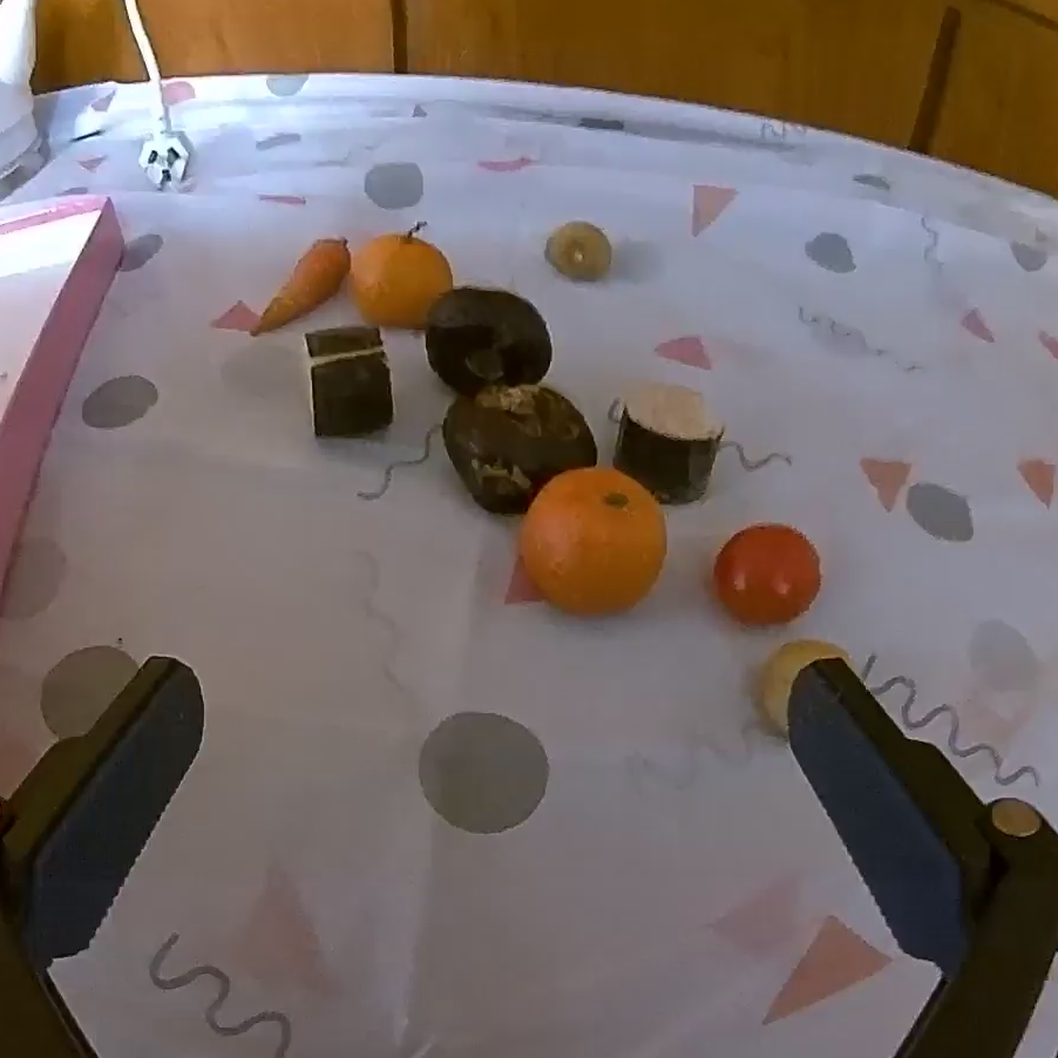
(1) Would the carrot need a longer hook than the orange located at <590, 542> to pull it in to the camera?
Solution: yes
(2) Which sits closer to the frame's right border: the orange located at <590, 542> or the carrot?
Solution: the orange
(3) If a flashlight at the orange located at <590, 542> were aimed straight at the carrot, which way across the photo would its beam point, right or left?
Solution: left
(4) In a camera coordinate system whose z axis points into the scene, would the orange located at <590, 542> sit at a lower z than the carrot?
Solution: yes
